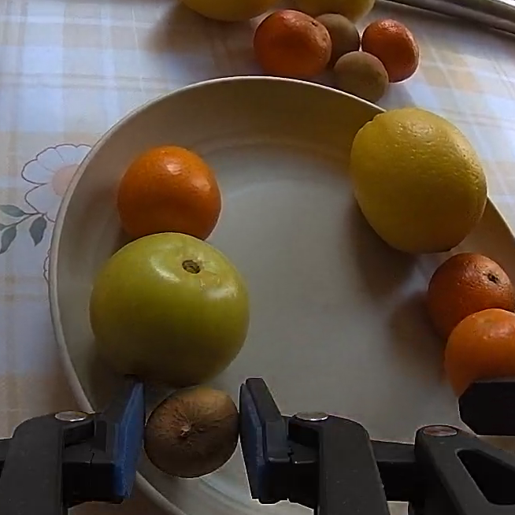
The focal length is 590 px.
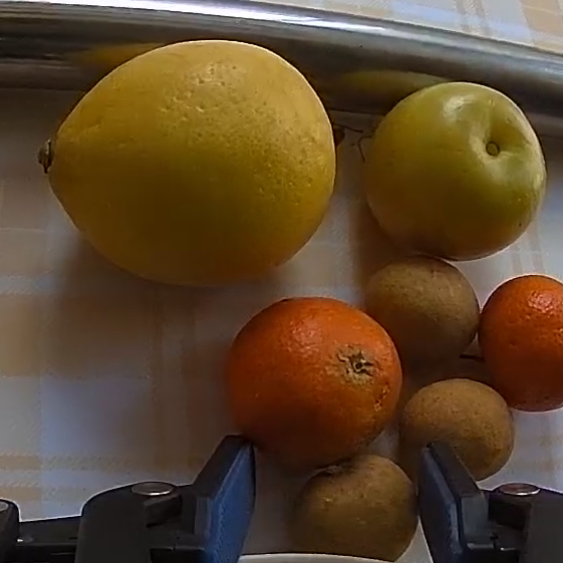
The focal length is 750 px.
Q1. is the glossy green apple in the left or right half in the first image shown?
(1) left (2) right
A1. (1)

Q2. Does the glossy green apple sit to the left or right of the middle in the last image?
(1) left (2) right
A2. (2)

